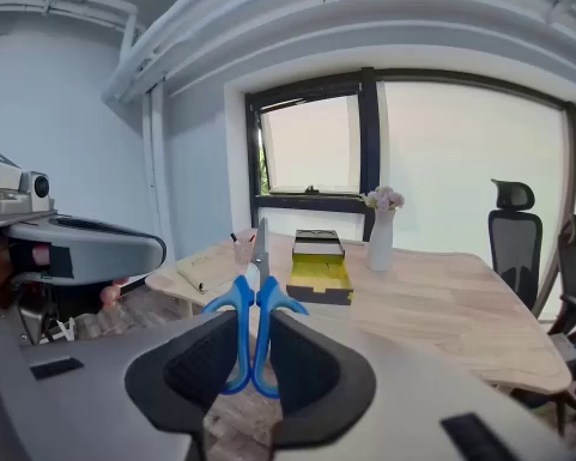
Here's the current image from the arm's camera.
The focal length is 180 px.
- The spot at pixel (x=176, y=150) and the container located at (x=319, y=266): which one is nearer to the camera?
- the container located at (x=319, y=266)
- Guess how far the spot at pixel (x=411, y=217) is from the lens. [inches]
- approx. 46.2 in
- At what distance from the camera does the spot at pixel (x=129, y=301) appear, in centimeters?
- approx. 132.7 cm
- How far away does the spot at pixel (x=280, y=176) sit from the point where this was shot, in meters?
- approx. 1.600 m
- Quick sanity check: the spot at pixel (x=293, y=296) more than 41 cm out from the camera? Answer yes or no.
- yes
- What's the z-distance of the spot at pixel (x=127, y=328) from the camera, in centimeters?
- approx. 102.1 cm
